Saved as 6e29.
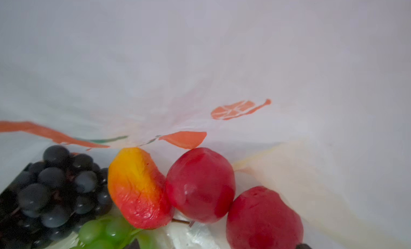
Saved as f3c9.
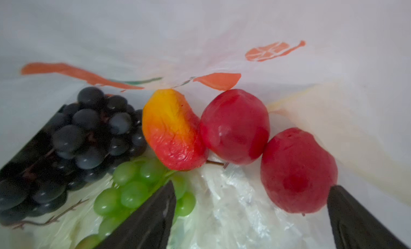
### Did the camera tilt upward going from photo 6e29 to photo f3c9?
no

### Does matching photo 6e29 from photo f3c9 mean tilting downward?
no

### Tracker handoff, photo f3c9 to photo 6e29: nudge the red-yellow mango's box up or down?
down

